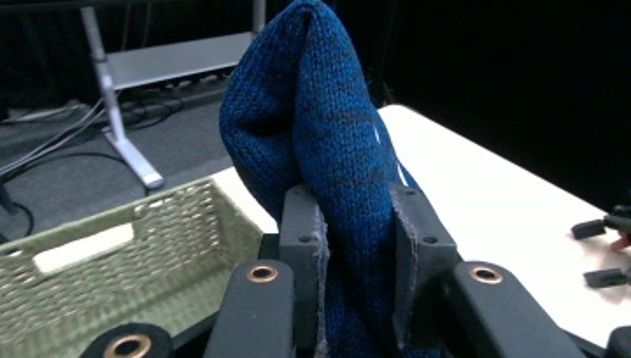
depth at the surface at column 312, row 251 - 0.077 meters
depth at the blue knit located at column 332, row 137 - 0.090 meters
the surface at column 405, row 164 or the surface at column 591, row 32 farther away - the surface at column 591, row 32
measured distance the surface at column 442, row 171 to the blue knit located at column 332, row 137 - 0.610 meters
the surface at column 302, row 257 observed depth - 0.077 meters
the surface at column 51, row 48 observed depth - 1.730 meters
range to the surface at column 165, row 195 - 0.368 meters
